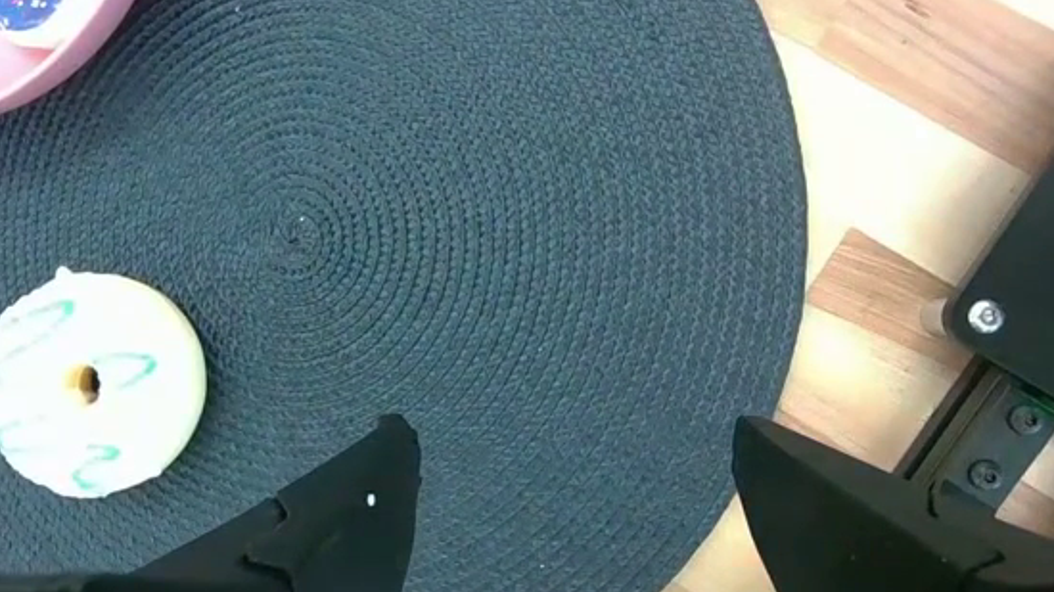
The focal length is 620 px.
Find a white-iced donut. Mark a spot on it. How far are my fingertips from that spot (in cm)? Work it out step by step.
Where the fingertips would meet: pixel (577, 440), depth ~ 10.9 cm
White-iced donut: pixel (92, 368), depth ~ 23.3 cm
Ahead = object depth - fingertip depth = 23.3 - 10.9 = 12.4 cm
Right of the fingertips ~ -17.1 cm
Down from the fingertips ~ -0.6 cm
Distance = sqrt(ahead**2 + right**2 + down**2) = sqrt(12.4**2 + (-17.1)**2 + (-0.6)**2) = 21.1 cm
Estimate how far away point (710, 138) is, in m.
0.219
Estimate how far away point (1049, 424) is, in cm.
18.6
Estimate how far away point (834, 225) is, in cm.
21.7
